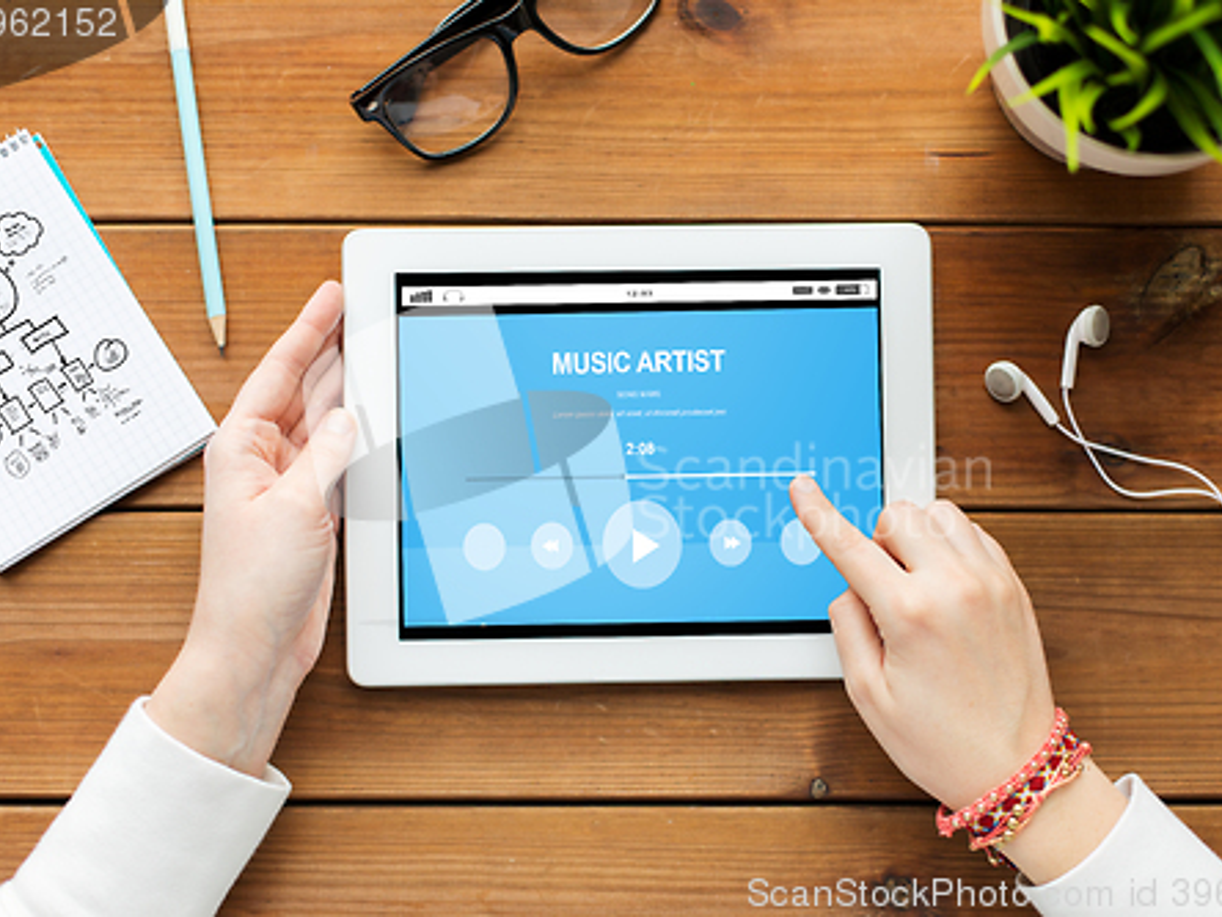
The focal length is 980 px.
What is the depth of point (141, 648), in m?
0.42
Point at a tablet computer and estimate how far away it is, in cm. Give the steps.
Location: (620, 441)
Edges: (350, 524), (928, 353)
Apparent size = √((928 - 350)² + (524 - 353)²) = 603 px
Physical size ≈ 24.8 cm
Distance from the camera = focal length · physical size / apparent size = 980 · 24.8 / 603 = 40.3 cm
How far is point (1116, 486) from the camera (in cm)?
42.1
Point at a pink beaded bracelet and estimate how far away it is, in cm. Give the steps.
Location: (1019, 794)
Edges: (942, 835), (1085, 742)
Apparent size = √((1085 - 942)² + (835 - 742)²) = 171 px
Physical size ≈ 6.4 cm
Distance from the camera = focal length · physical size / apparent size = 980 · 6.4 / 171 = 36.7 cm
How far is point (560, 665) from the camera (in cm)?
40.3
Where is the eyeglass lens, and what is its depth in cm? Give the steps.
Location: (452, 97)
Edges: (397, 128), (507, 64)
Apparent size = √((507 - 397)² + (128 - 64)²) = 127 px
Physical size ≈ 5.4 cm
Distance from the camera = focal length · physical size / apparent size = 980 · 5.4 / 127 = 41.7 cm
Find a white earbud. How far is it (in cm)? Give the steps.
Location: (1088, 337)
Edges: (1052, 425), (1099, 307)
Apparent size = √((1099 - 1052)² + (425 - 307)²) = 127 px
Physical size ≈ 5.3 cm
Distance from the camera = focal length · physical size / apparent size = 980 · 5.3 / 127 = 40.9 cm
